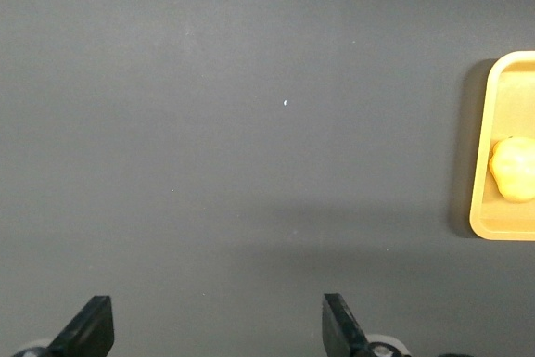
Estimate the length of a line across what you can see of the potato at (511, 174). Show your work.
Real span ≈ 9.0 cm
Opposite edges: (511, 137), (511, 201)
Span in the image = 201 − 137 = 64 px
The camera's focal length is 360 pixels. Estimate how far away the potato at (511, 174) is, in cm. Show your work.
Distance from the camera = focal length × real span ÷ span in the image = 360 × 9.0 ÷ 64 = 50.6 cm
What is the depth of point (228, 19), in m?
0.507
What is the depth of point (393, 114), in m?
0.521
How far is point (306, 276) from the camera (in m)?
0.581
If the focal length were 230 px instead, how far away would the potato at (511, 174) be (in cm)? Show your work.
Distance from the camera = focal length × real span ÷ span in the image = 230 × 9.0 ÷ 64 = 32.3 cm
